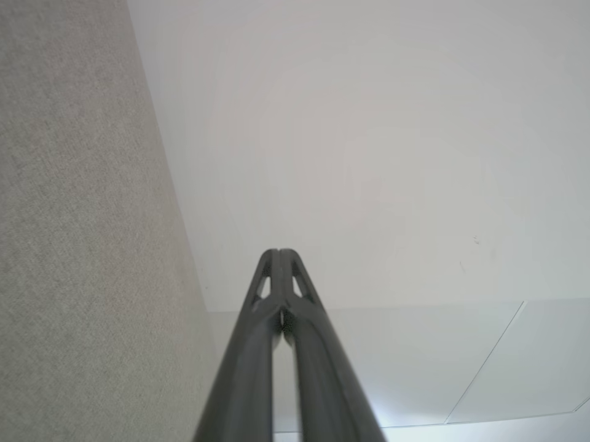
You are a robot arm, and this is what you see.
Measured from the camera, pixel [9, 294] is 153 mm away.
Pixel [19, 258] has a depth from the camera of 160 mm.
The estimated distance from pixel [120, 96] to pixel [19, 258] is 184 mm.
